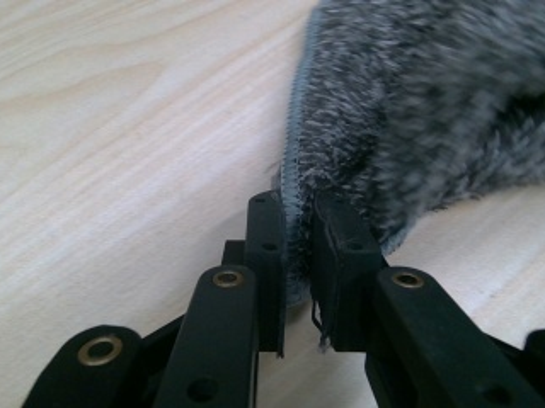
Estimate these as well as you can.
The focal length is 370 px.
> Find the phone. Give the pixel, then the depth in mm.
No phone in view
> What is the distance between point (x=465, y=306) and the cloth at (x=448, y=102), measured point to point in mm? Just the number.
60
